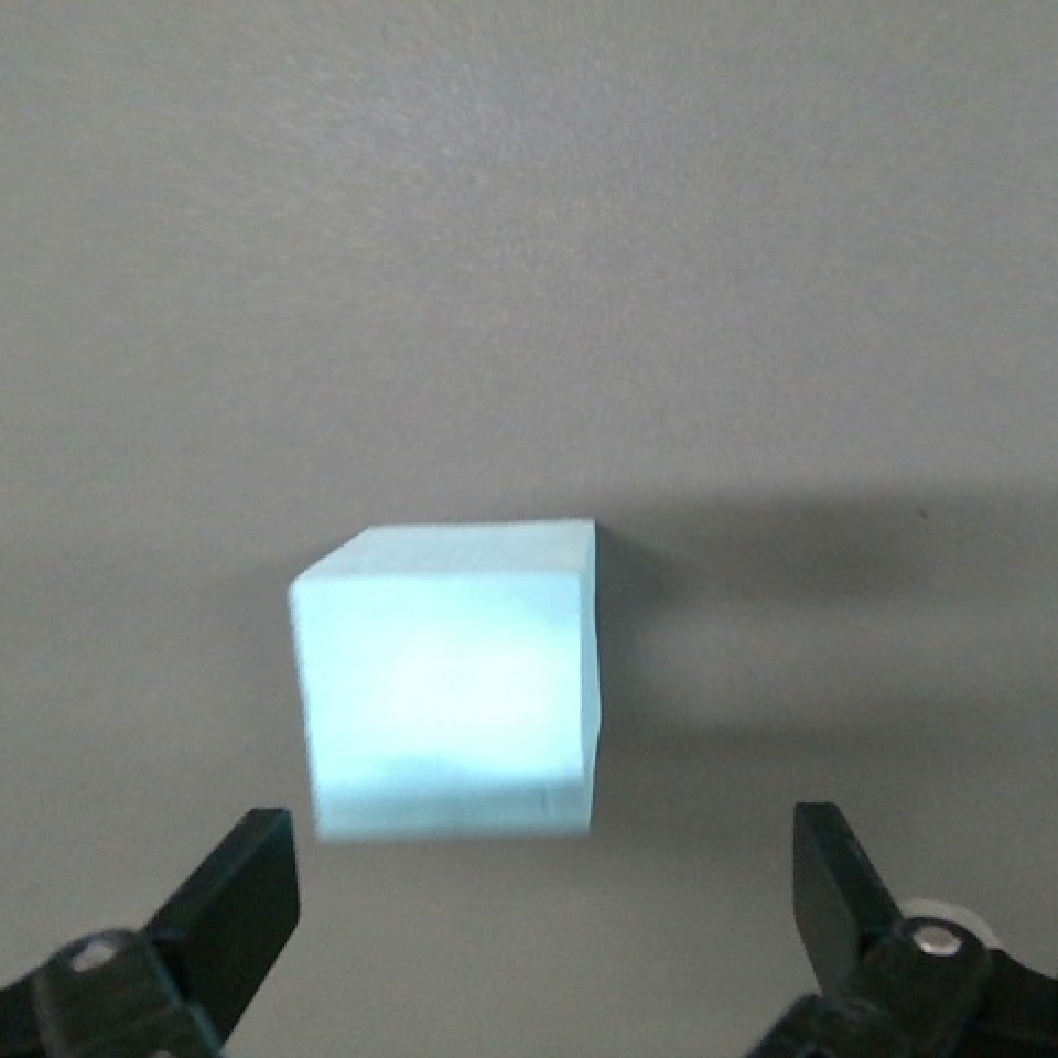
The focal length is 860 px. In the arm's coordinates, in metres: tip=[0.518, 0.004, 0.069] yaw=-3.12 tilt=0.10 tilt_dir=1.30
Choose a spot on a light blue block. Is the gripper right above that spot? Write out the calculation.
Light blue block: pixel (446, 638)
Going straight down, the gripper lands at: (555, 819)
Error right in the picture ≈ -0.021 m
Error up in the picture ≈ 0.040 m
Picture right, in the arm's axes = (cos(yaw), sin(yaw)) = (cos(-3.12), sin(-3.12)) = (-1.000, -0.022)
Picture up, in the arm's axes = (-sin(yaw), cos(yaw)) = (0.022, -1.000)
Move = error right × picture right + error up × picture up = -0.021 × (-1.000, -0.022) + 0.040 × (0.022, -1.000) = (0.022, -0.040) m
New position = tip + move = (0.518, 0.004) + (0.022, -0.040) = (0.540, -0.036) m
Distance to move = √(0.022² + (-0.040)²) = 0.046 m
Lined up (within 0.02 m)? 0.046 ≥ 0.02, so no
